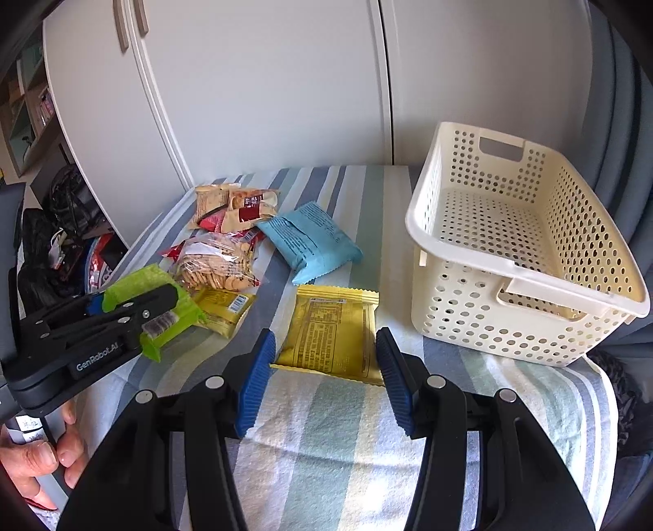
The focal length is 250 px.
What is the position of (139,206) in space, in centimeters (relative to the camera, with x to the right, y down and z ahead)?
(-52.2, -17.6, 54.0)

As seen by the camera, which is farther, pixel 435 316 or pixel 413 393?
pixel 435 316

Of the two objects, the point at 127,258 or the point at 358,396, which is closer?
the point at 358,396

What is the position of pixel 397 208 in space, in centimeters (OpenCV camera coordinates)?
(9.2, -8.1, 32.0)

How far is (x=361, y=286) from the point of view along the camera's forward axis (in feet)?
0.804

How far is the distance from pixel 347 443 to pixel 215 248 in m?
0.212

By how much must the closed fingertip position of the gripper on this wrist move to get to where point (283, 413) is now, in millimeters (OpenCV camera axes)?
(-28, 50, 4)

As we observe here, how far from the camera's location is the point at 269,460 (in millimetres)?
111

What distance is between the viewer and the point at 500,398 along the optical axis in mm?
60

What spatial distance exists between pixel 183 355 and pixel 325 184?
1.028 feet

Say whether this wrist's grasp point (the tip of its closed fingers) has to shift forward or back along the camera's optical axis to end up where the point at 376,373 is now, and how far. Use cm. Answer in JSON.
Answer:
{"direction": "back", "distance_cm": 2.1}

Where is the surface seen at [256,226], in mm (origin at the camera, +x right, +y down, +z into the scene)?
(-84, -51, 286)

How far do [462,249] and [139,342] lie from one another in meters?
0.167

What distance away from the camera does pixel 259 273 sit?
27.4 cm

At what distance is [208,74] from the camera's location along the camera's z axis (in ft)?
0.999

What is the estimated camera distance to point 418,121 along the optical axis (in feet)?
1.130

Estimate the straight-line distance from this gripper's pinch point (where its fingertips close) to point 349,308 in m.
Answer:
0.019

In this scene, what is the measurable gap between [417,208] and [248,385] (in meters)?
0.127

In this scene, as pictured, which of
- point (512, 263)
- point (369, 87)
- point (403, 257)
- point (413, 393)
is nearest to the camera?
point (413, 393)

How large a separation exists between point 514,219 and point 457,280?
254 mm

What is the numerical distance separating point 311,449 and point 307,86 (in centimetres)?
44.5

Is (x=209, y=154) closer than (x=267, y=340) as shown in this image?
No

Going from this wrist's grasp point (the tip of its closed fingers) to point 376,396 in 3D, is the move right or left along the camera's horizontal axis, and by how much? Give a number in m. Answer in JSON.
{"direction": "right", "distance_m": 0.029}

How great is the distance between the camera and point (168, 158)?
0.435m

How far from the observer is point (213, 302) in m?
0.233

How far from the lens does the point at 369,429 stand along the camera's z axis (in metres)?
0.121

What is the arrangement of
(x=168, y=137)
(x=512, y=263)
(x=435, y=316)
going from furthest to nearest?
(x=168, y=137)
(x=435, y=316)
(x=512, y=263)
